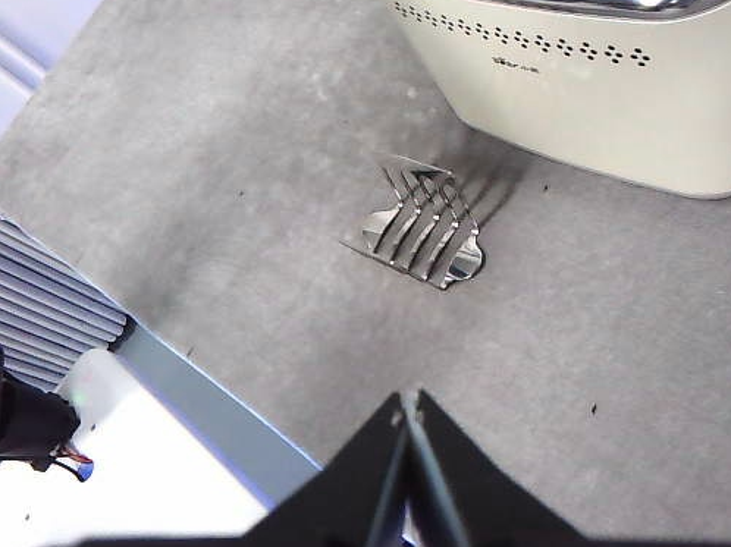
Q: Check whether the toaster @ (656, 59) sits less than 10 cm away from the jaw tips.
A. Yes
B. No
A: B.
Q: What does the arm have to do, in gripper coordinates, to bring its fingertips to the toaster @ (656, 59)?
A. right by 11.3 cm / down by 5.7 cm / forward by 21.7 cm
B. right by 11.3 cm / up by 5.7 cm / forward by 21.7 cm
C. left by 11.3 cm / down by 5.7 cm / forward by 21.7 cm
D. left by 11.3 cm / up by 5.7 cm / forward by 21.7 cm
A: B.
